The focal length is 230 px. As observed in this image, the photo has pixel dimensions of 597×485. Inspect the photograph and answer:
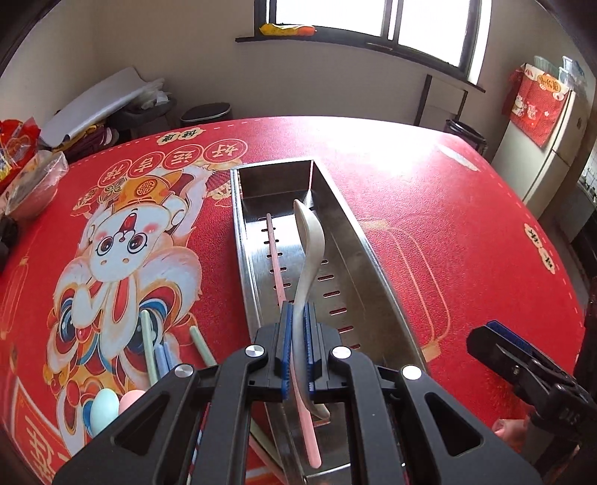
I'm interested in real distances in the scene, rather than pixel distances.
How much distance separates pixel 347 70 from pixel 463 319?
3.911 ft

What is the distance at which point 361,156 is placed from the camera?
1.073ft

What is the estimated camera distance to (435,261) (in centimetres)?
20.8

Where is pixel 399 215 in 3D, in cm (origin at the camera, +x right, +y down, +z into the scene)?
(12.0, -3.9, 24.8)

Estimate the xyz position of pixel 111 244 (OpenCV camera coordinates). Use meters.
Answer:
(-0.217, -0.005, 0.205)

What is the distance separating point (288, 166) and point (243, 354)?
204 millimetres

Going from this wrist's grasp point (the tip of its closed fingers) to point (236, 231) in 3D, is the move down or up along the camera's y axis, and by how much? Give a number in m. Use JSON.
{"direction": "up", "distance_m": 0.048}

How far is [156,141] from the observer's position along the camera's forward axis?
1.201ft

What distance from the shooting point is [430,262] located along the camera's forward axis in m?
0.21

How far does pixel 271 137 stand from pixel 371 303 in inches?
12.41

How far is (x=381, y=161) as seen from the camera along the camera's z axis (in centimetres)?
32.4

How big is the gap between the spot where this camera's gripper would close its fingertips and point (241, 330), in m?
0.06

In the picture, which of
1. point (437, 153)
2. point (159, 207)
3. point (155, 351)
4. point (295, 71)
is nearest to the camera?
point (155, 351)

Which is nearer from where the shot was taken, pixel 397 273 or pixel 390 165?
pixel 397 273

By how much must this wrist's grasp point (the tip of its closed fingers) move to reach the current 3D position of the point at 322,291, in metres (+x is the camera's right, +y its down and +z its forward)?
(0.021, 0.001, 0.054)

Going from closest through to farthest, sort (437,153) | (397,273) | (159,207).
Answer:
(397,273)
(159,207)
(437,153)

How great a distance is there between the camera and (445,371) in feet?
0.46

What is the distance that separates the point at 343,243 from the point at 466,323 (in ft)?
0.47

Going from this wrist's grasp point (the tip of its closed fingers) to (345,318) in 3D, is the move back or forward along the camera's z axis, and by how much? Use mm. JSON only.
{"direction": "forward", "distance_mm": 40}

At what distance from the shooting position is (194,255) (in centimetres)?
20.2

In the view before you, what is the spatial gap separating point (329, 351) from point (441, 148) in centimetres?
51.4

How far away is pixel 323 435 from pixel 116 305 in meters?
0.20

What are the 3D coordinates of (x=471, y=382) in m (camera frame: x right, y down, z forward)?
(0.150, 0.115, 0.129)

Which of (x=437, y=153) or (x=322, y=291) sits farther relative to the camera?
(x=437, y=153)

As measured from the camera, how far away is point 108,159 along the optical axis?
13.28 inches

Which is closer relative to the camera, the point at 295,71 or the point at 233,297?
the point at 233,297

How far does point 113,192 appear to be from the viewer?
26.4 cm
